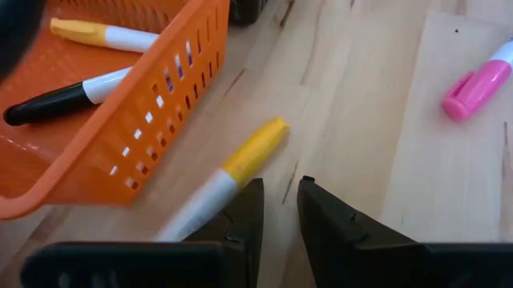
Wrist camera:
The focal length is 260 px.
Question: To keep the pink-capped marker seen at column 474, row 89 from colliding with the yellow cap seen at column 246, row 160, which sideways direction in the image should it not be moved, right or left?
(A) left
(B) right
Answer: A

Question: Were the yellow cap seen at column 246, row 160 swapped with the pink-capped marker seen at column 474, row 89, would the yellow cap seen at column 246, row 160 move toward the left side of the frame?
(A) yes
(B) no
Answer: B

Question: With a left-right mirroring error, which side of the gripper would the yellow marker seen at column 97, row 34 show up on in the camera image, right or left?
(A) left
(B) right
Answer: B

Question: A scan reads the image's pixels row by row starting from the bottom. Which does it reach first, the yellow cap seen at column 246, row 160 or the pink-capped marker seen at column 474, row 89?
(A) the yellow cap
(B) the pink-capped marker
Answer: A

